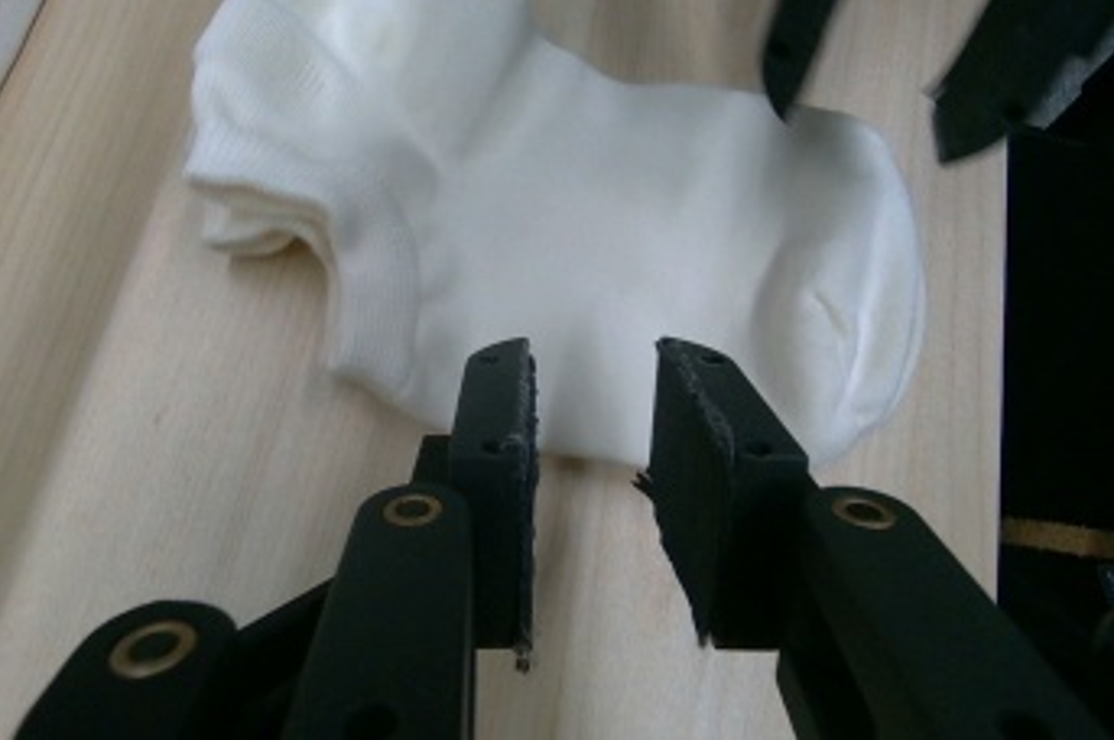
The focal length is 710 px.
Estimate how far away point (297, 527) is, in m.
0.132
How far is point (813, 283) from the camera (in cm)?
14.1
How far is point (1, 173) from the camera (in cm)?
14.3
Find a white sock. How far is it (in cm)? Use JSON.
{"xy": [553, 206], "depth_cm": 15.4}
